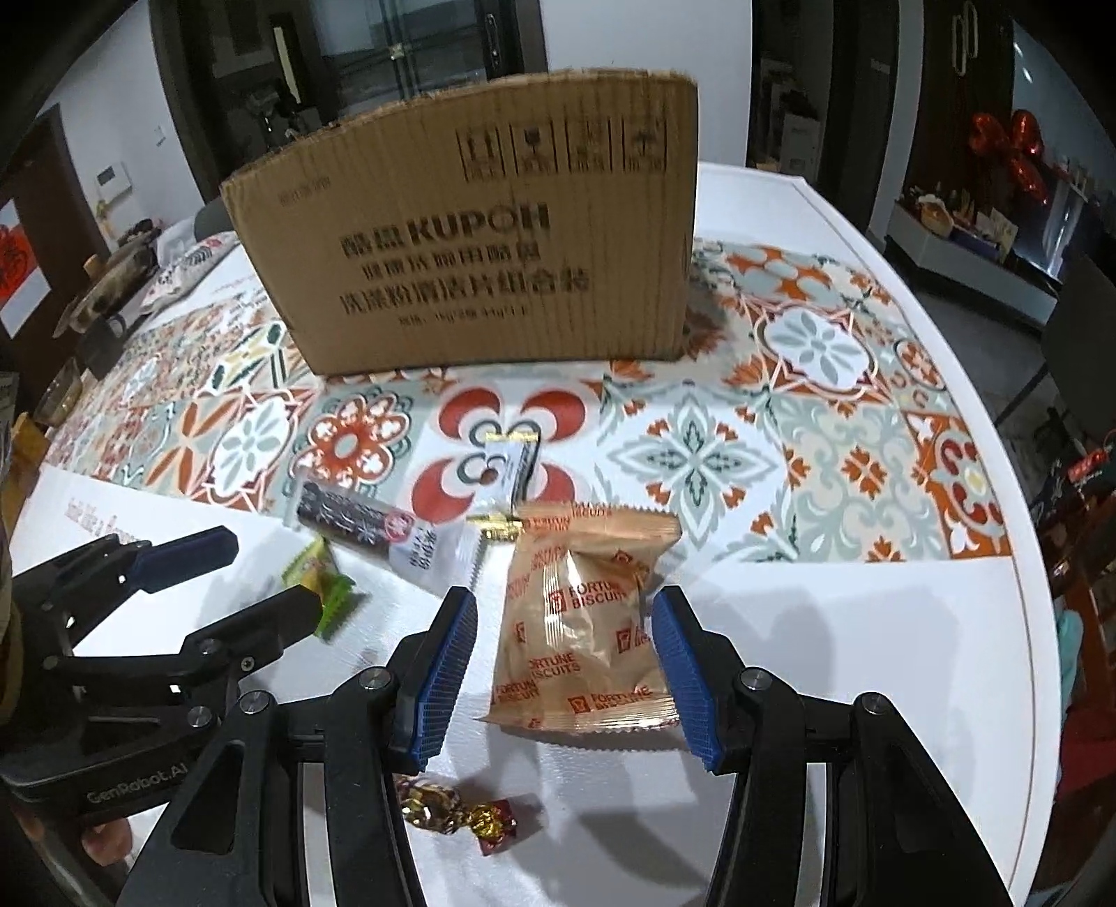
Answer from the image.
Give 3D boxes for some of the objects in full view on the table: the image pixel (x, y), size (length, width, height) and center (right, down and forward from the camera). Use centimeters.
1. clear plastic snack packet: [434, 558], [10.0, 3.0, 1.9], [-8.1, 3.5, 17.4] cm

